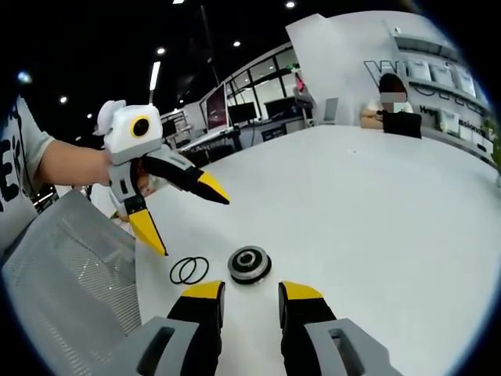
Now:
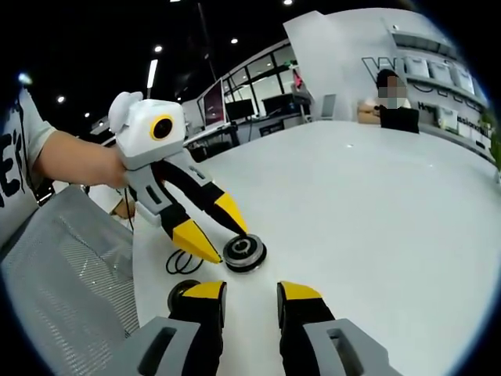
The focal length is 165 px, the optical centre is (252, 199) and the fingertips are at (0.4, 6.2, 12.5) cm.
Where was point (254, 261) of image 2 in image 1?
[259, 274]
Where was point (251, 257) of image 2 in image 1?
[256, 270]
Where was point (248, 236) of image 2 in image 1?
[253, 249]
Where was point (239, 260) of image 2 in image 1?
[244, 273]
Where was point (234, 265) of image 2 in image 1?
[239, 278]
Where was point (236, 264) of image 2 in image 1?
[241, 277]
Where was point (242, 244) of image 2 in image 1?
[247, 256]
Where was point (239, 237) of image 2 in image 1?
[243, 249]
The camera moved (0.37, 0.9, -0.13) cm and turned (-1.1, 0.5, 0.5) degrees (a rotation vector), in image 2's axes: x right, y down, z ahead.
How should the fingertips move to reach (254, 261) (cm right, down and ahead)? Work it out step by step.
Match in image 1: (259, 274)
Lens distortion: small
Without the rotation = (259, 274) rotated by (1.1, -0.5, -0.5) degrees = (258, 270)
Shift in y = 270 - 261 = 9 px, too small to triangulate
Depth: about 14.9 cm
Right of the camera: about 0.2 cm
Down from the camera: about 5.9 cm
Offset = (right, down, depth) - fingertips = (0.2, 5.9, 14.9) - (0.4, 6.2, 12.5) = (-0.2, -0.3, 2.4) cm
Would closing now pinch that exact spot? no
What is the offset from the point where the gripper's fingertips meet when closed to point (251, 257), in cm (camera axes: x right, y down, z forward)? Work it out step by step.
Match in image 1: (256, 270)
Lens distortion: small
Without the rotation = (256, 270) rotated by (1.1, -0.5, -0.5) degrees = (255, 266)
Shift in y = 266 - 257 = 9 px, too small to triangulate
Depth: about 15.0 cm
Right of the camera: about 0.0 cm
Down from the camera: about 5.4 cm
Offset = (right, down, depth) - fingertips = (0.0, 5.4, 15.0) - (0.4, 6.2, 12.5) = (-0.4, -0.8, 2.5) cm
Would closing now pinch that exact spot? no
